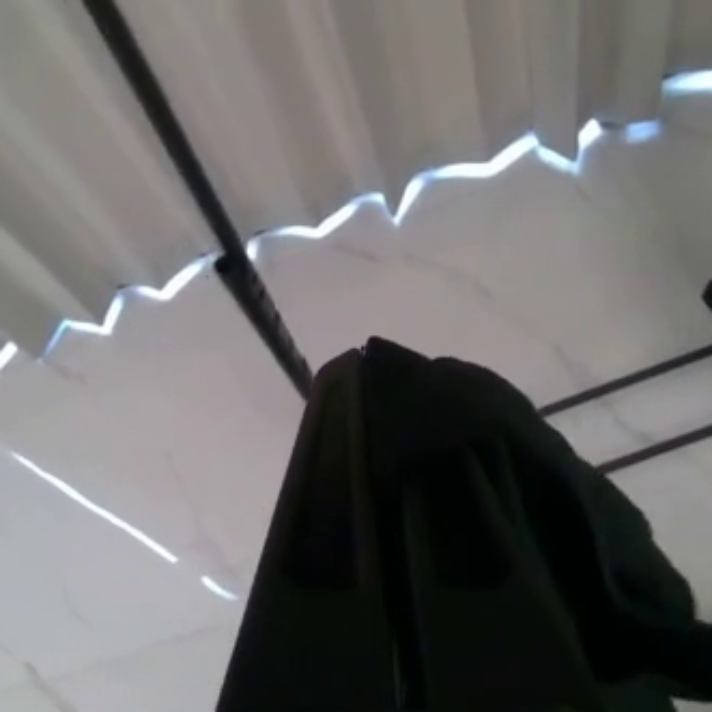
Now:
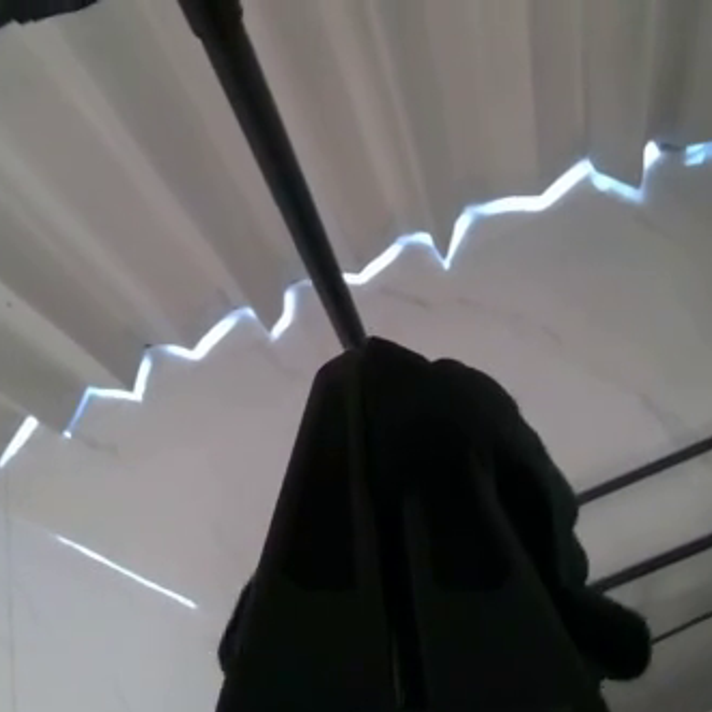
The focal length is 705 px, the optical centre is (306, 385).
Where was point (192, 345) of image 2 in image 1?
[160, 286]
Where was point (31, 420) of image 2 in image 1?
[10, 345]
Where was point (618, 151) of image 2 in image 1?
[556, 127]
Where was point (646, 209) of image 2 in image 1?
[582, 181]
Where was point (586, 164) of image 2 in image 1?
[531, 137]
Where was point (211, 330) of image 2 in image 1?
[179, 273]
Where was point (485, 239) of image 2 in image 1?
[434, 202]
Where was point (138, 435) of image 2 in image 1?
[106, 367]
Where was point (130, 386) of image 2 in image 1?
[100, 320]
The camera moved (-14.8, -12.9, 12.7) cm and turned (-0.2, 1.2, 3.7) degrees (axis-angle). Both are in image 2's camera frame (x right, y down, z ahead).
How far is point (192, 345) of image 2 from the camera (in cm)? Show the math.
Same point in image 1: (160, 286)
Lens distortion: small
Without the rotation = (160, 286) rotated by (0.2, -1.2, -3.7) degrees = (138, 293)
Parallax in x = 138 - 192 = -54 px
Pixels from centre = 138 - 306 = -168 px
Depth = (focal length × move right - pixels from centre × move ahead) / parallax = (705 × (-14.8) - (-168) × 12.7) / (-54) = (-10434 - (-2133.6)) / (-54) = -8300.4 / (-54) = 153.7 cm
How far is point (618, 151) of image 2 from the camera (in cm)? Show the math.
Same point in image 1: (556, 127)
Lens distortion: small
Without the rotation = (556, 127) rotated by (0.2, -1.2, -3.7) degrees = (523, 111)
Parallax in x = 523 - 618 = -95 px
Pixels from centre = 523 - 306 = 217 px
Depth = (focal length × move right - pixels from centre × move ahead) / parallax = (705 × (-14.8) - 217 × 12.7) / (-95) = (-10434 - 2755.9) / (-95) = -13189.9 / (-95) = 138.8 cm
